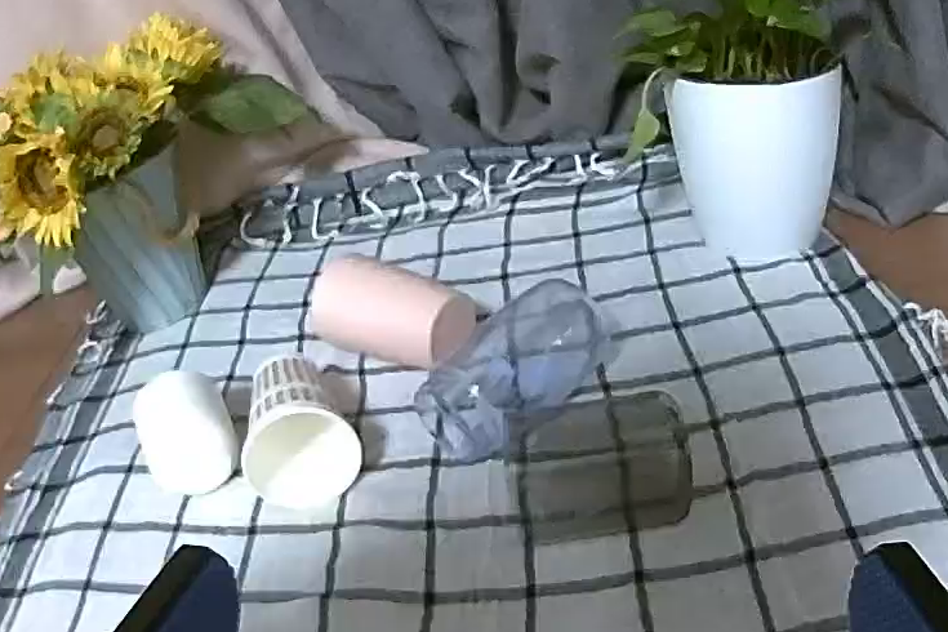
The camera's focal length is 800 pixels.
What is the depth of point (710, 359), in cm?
52.6
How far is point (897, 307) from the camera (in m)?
0.515
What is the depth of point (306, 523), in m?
0.463
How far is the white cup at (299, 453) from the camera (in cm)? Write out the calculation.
Real size ≈ 9.1 cm
Endpoints: (254, 381), (330, 502)
Size in pixels = sqrt((330 - 254)^2 + (502 - 381)^2) = 143 px
Distance = focal length * real size / size in pixels = 800 * 9.1 / 143 = 50.9 cm
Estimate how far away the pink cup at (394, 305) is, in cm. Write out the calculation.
Real size ≈ 6.4 cm
Endpoints: (377, 357), (406, 271)
Size in pixels = sqrt((406 - 377)^2 + (357 - 271)^2) = 91 px
Distance = focal length * real size / size in pixels = 800 * 6.4 / 91 = 56.3 cm
